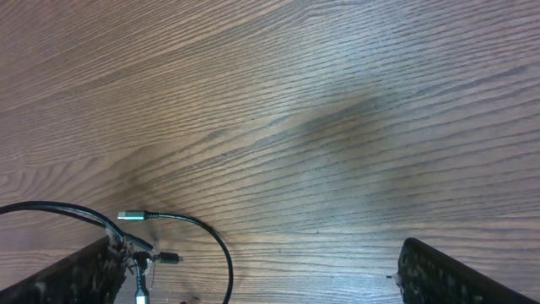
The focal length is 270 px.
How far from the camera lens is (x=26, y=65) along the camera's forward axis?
1.177 feet

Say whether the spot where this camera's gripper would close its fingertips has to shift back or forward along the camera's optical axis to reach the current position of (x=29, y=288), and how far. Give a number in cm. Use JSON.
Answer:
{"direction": "back", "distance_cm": 3.4}

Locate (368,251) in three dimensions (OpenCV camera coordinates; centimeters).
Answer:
(9.9, 9.9, 26.8)

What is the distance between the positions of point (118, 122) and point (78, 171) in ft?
0.340

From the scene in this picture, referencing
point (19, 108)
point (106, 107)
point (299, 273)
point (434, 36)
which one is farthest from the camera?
point (19, 108)

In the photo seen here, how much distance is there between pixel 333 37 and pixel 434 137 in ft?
0.403

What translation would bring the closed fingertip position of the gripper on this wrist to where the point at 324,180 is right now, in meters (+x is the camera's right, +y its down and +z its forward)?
(0.056, -0.006, 0.173)

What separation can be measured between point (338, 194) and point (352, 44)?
13.9 cm

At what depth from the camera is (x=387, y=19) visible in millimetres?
227

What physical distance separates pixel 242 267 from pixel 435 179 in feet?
0.726

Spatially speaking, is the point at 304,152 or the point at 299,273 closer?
the point at 304,152

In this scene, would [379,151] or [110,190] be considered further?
[110,190]

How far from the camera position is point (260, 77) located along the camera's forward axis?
26.9 centimetres

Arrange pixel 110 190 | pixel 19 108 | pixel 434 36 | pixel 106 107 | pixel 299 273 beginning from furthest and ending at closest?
1. pixel 19 108
2. pixel 110 190
3. pixel 106 107
4. pixel 299 273
5. pixel 434 36

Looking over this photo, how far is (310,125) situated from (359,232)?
0.379ft

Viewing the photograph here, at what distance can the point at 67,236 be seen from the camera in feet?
1.299

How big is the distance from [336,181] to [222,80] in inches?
6.00

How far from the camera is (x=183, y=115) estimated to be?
0.301 meters

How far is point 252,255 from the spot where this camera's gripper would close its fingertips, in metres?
0.230

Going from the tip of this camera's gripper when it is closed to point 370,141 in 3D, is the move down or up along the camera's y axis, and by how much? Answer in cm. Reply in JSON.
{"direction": "up", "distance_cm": 4.3}

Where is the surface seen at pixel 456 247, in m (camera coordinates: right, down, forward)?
(0.170, 0.086, 0.243)

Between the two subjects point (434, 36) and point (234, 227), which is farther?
point (234, 227)

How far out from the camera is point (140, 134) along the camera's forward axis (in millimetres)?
324

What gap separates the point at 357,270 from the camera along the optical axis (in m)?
0.275

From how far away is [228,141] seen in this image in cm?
29.1

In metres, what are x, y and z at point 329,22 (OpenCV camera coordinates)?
(0.055, -0.113, 0.241)

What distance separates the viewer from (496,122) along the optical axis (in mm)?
218
